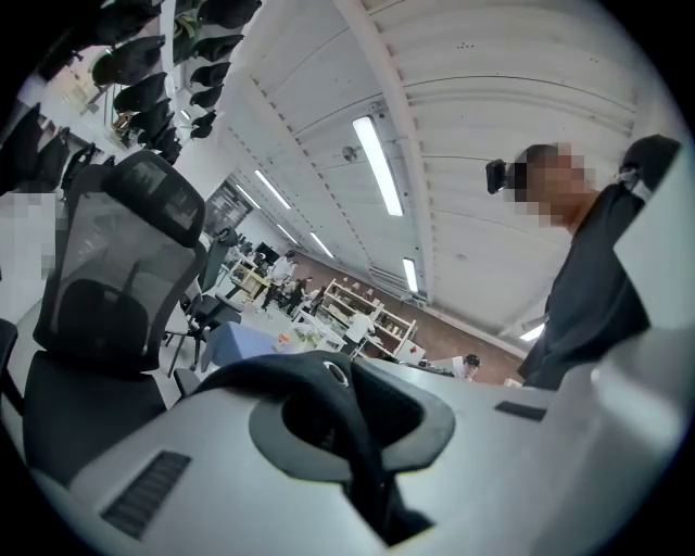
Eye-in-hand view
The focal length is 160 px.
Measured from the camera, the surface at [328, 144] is 2.032 m away.
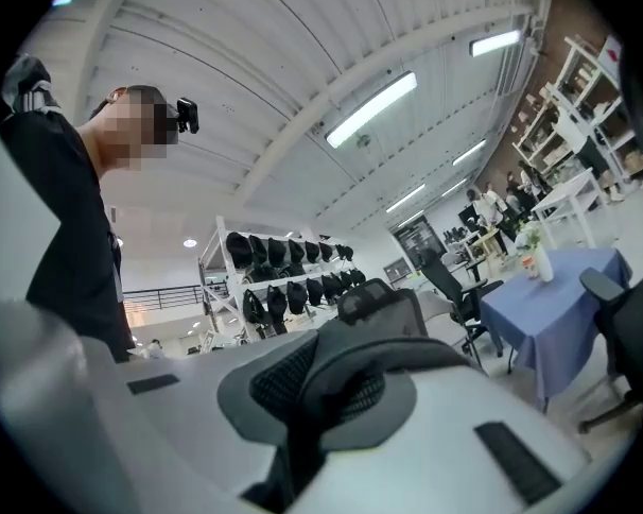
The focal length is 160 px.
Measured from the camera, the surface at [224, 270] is 1.518 m away.
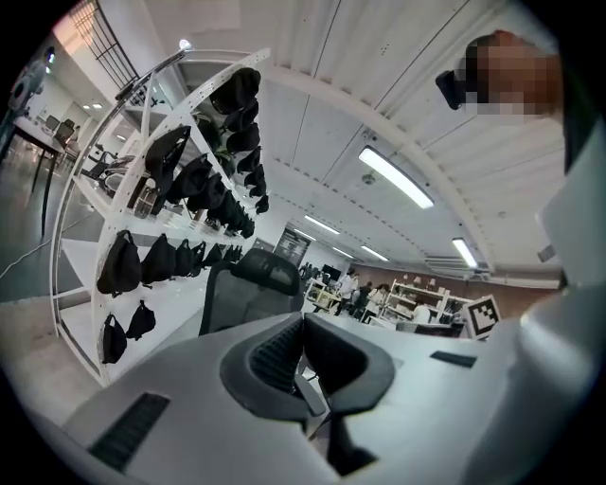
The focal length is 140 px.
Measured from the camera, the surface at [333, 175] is 2.629 m away.
